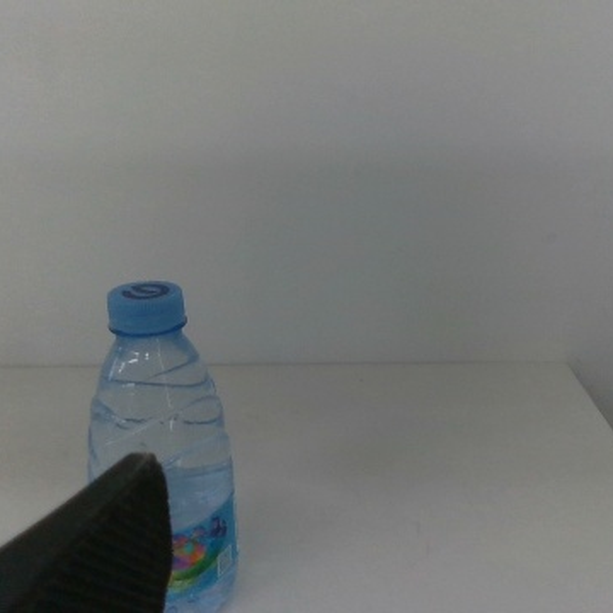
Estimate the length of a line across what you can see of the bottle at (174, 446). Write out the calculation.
Physical span ≈ 6.0 cm
Edge pixels: (89, 452), (228, 443)
Apparent span = √((228 − 89)² + (452 − 443)²) = 139 px
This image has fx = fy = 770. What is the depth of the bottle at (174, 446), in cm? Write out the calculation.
Depth = focal length × physical span ÷ apparent span = 770 × 6.0 ÷ 139 = 33.2 cm
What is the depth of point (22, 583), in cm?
8.0
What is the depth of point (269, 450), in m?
0.52
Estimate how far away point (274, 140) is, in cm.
58.2
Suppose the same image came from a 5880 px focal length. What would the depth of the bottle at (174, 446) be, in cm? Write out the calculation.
Depth = focal length × physical span ÷ apparent span = 5880 × 6.0 ÷ 139 = 253.8 cm
